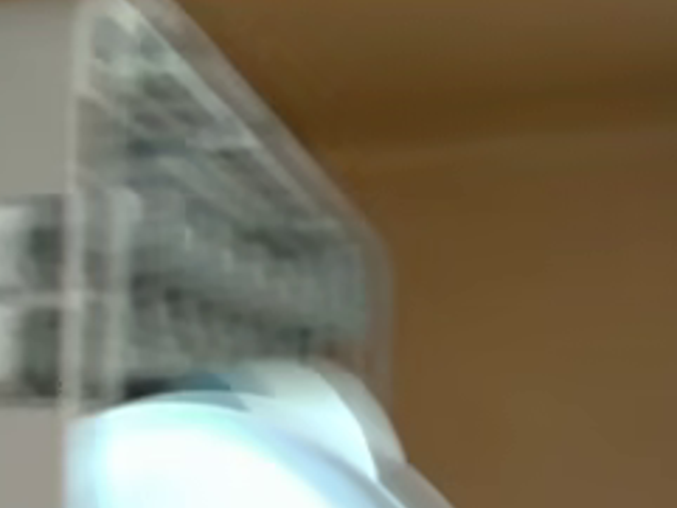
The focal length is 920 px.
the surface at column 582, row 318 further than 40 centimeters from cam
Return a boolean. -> True
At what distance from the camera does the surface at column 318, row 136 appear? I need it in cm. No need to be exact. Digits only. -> 79
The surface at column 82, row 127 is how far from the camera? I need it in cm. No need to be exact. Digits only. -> 26
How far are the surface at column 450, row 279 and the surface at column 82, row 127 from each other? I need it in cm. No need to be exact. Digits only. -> 56
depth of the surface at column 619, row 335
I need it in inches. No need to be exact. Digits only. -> 30
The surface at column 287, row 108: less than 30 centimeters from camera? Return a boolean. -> False
